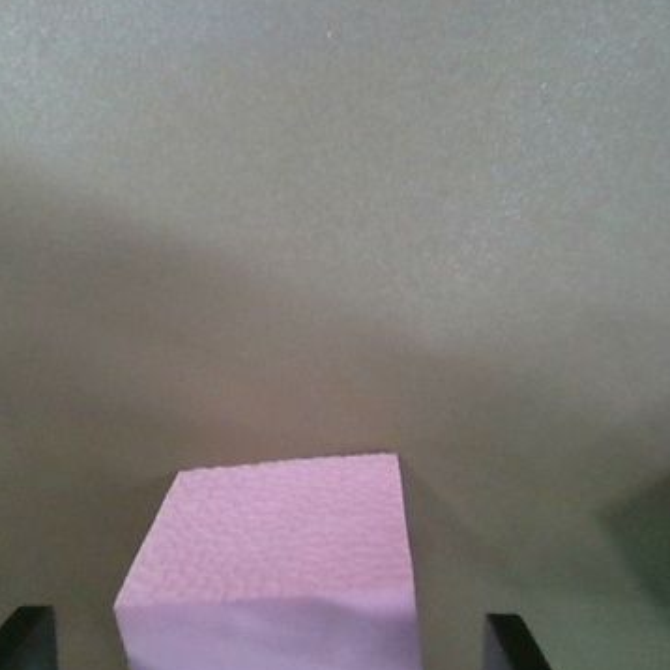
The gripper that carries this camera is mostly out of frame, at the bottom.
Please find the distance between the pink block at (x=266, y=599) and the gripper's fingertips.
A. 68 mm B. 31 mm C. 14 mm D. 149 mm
B
